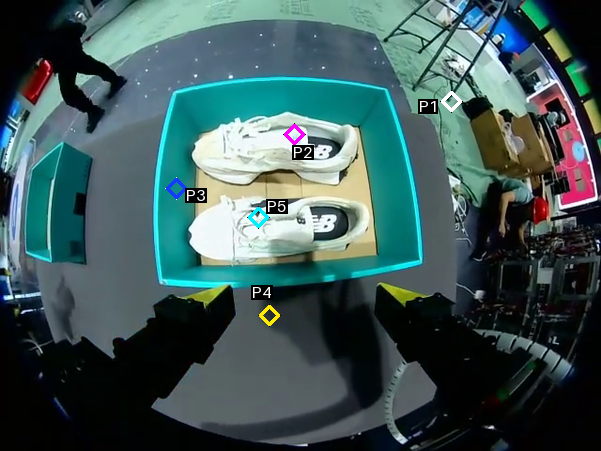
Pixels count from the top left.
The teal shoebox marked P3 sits 266 mm from the camera.
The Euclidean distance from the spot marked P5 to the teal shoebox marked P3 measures 146 mm.
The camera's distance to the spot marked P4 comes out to 346 mm.
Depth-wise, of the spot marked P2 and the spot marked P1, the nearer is the spot marked P2.
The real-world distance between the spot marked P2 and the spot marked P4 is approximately 326 mm.
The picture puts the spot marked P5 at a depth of 277 mm.
